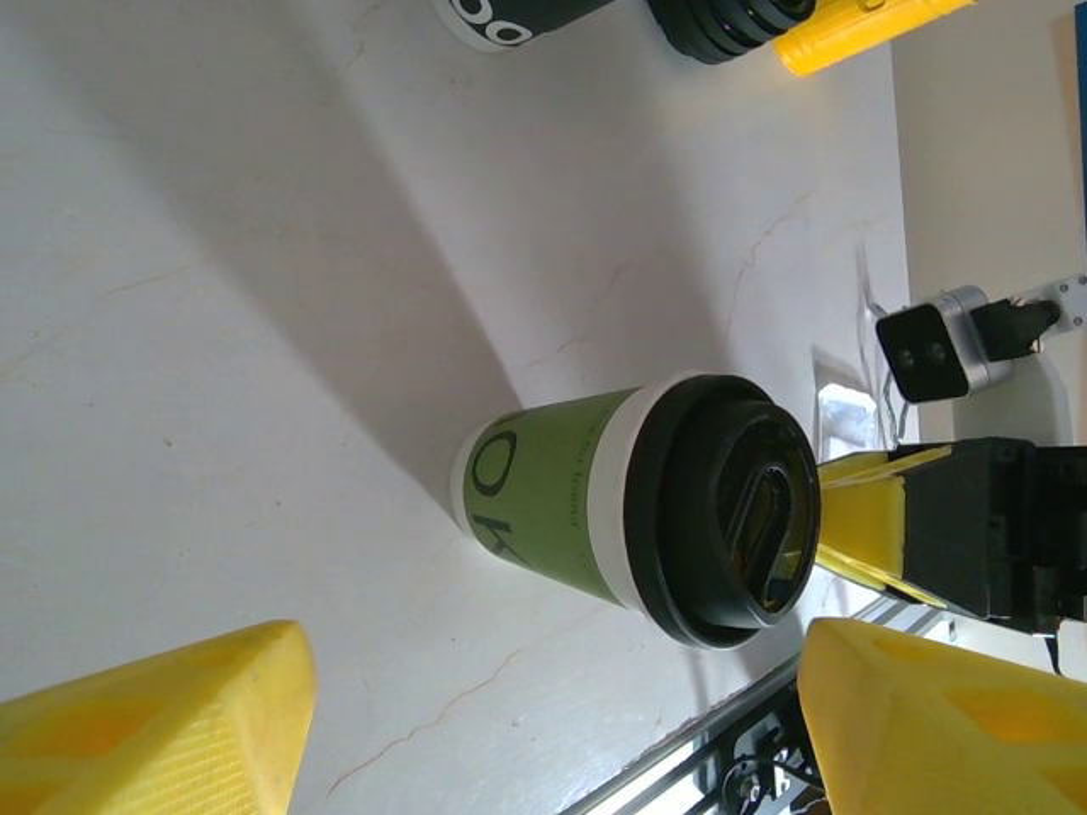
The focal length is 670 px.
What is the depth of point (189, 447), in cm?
22.0
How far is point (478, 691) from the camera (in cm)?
29.3
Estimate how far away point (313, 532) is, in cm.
24.6
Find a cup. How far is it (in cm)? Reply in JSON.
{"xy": [663, 500], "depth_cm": 19.7}
